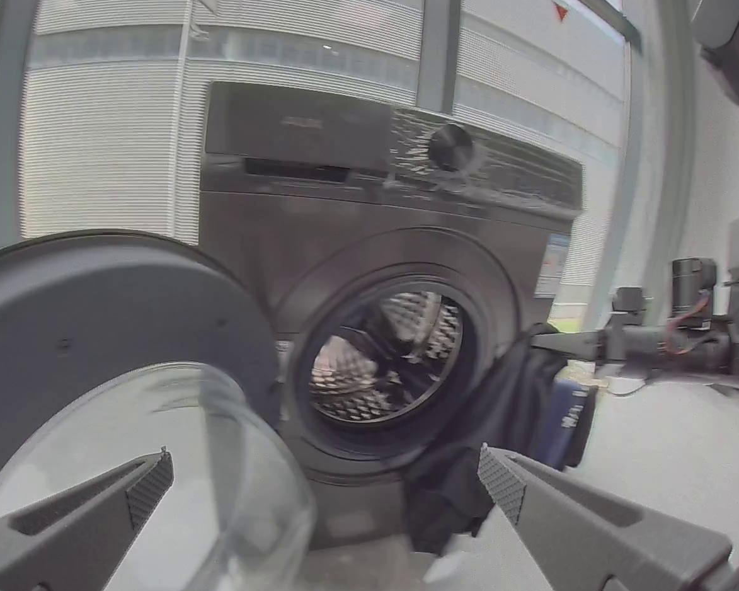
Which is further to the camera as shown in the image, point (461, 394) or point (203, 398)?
point (461, 394)

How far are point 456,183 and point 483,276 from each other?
0.506ft

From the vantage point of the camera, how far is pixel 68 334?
113mm

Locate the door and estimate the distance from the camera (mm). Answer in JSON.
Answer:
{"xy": [31, 338], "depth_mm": 94}

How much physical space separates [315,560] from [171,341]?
661mm

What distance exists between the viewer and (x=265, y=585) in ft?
0.809

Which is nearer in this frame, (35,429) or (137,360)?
(35,429)

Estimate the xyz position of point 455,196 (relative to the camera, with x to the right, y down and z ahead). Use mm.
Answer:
(112, -126, 412)

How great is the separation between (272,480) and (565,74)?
187.4 centimetres

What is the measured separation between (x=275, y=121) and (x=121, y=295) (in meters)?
0.247

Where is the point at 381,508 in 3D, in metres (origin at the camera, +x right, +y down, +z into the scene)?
(0.036, 0.436, 0.604)

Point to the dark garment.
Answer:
(484, 426)

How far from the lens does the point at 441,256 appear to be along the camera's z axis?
0.450 m

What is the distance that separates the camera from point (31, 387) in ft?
0.316

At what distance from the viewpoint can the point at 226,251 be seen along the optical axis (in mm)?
339

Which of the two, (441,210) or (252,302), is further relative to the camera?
(441,210)

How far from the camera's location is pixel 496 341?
55.1 centimetres

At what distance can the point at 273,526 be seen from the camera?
0.879 feet

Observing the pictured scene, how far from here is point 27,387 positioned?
0.094 m
